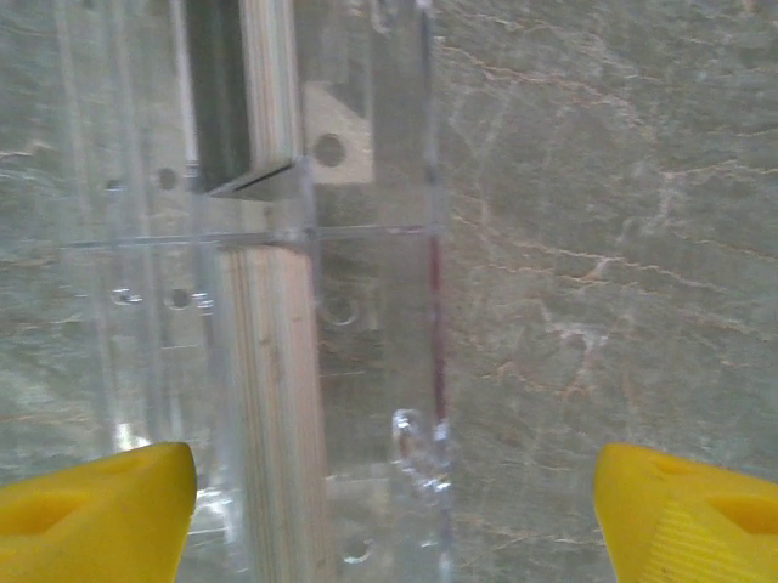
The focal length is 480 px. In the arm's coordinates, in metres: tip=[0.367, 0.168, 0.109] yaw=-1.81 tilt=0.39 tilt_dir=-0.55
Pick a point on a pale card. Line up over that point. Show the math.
Pale card: at (274, 364)
Where the gripper would land: (365, 358)
Error right in the picture ≈ -0.022 m
Error up in the picture ≈ 0.022 m
Picture right, in the arm's axes = (cos(yaw), sin(yaw)) = (cos(-1.81), sin(-1.81)) = (-0.237, -0.972)
Picture up, in the arm's axes = (-sin(yaw), cos(yaw)) = (0.972, -0.237)
Move = error right × picture right + error up × picture up = -0.022 × (-0.237, -0.972) + 0.022 × (0.972, -0.237) = (0.027, 0.016) m
Goal = tip + move = (0.367, 0.168) + (0.027, 0.016) = (0.394, 0.184) m
Distance to move = √(0.027² + 0.016²) = 0.031 m
Lined up to begin with (within 0.02 m)? 0.031 ≥ 0.02, so no
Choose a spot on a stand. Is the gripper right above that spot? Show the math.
Stand: at (365, 243)
Where the gripper would land: (365, 358)
Error right in the picture ≈ 0.000 m
Error up in the picture ≈ 0.044 m
Picture right, in the arm's axes = (cos(yaw), sin(yaw)) = (cos(-1.81), sin(-1.81)) = (-0.237, -0.972)
Picture up, in the arm's axes = (-sin(yaw), cos(yaw)) = (0.972, -0.237)
Move = error right × picture right + error up × picture up = 0.000 × (-0.237, -0.972) + 0.044 × (0.972, -0.237) = (0.043, -0.010) m
Goal = tip + move = (0.367, 0.168) + (0.043, -0.010) = (0.410, 0.158) m
Distance to move = √(0.043² + (-0.010)²) = 0.044 m
Lined up (within 0.02 m)? 0.044 ≥ 0.02, so no
